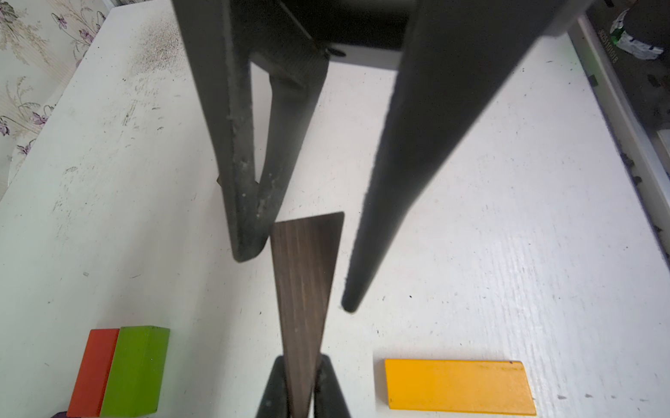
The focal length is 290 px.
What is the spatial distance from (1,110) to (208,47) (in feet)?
1.85

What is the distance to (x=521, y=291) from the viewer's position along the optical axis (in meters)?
0.24

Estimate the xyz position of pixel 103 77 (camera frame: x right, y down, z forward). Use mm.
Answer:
(-370, -197, 423)

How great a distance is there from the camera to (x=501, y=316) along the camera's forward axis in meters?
0.24

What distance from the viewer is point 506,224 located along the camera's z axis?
266 mm

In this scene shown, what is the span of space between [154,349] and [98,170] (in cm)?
24.7

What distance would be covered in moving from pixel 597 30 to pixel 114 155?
0.58m

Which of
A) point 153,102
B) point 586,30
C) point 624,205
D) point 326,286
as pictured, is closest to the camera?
point 326,286

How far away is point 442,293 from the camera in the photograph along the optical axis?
9.73 inches

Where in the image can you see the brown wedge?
(305,273)

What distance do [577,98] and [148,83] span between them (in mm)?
527

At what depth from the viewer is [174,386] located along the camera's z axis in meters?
0.23

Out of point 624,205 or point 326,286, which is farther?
point 624,205

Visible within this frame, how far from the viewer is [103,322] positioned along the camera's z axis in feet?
0.86

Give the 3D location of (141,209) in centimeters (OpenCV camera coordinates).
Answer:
(-22.3, 0.1, 31.1)

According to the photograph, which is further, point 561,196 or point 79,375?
point 561,196

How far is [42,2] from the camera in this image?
0.43 metres

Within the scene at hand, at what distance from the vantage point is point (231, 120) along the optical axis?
7.2cm
